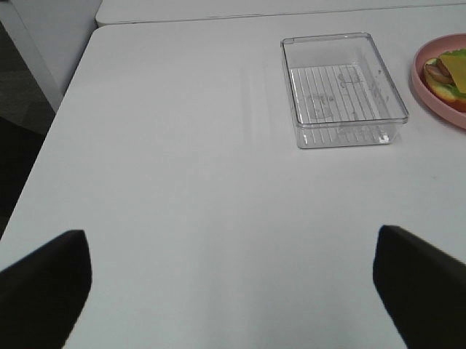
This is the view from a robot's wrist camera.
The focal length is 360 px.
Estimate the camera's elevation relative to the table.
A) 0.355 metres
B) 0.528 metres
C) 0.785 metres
A) 0.355 metres
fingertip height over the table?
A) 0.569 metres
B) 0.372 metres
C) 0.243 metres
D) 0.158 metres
C) 0.243 metres
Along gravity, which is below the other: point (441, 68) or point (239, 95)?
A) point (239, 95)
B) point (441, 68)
A) point (239, 95)
